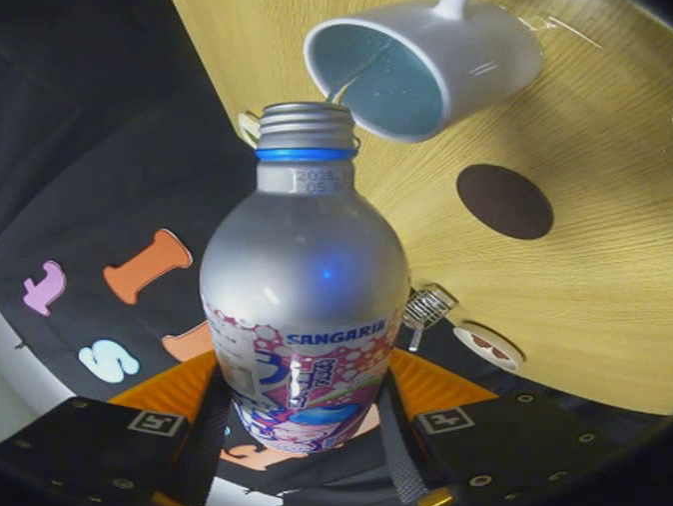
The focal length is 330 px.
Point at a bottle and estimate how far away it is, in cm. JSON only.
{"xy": [304, 270], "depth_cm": 7.2}
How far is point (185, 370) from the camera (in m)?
0.108
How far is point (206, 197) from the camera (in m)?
0.788
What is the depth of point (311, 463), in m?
0.714
